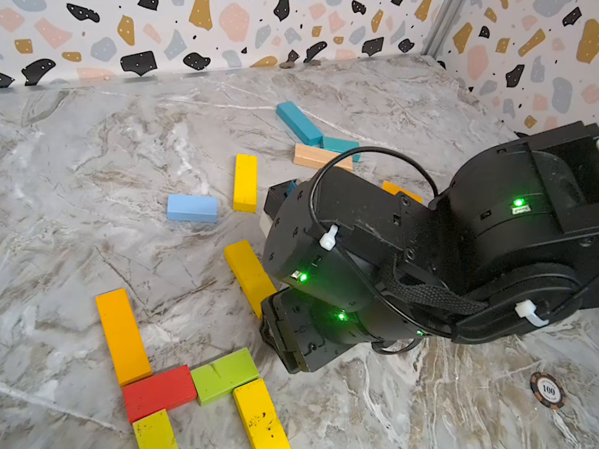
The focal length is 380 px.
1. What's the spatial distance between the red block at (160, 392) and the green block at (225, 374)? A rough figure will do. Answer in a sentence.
The red block at (160, 392) and the green block at (225, 374) sit about 6 centimetres from each other.
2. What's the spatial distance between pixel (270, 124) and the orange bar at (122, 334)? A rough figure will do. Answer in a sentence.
Pixel (270, 124) and the orange bar at (122, 334) sit about 39 centimetres from each other.
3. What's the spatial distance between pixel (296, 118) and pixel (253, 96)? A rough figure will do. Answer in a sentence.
Pixel (296, 118) and pixel (253, 96) sit about 9 centimetres from each other.
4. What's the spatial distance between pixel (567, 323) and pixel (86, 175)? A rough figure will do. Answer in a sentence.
Pixel (567, 323) and pixel (86, 175) sit about 64 centimetres from each other.
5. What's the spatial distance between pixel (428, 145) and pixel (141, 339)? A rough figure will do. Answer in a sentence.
Pixel (428, 145) and pixel (141, 339) sit about 55 centimetres from each other.
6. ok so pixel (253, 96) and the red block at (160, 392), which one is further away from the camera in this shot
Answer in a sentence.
Between pixel (253, 96) and the red block at (160, 392), the one lying at greater depth is pixel (253, 96).
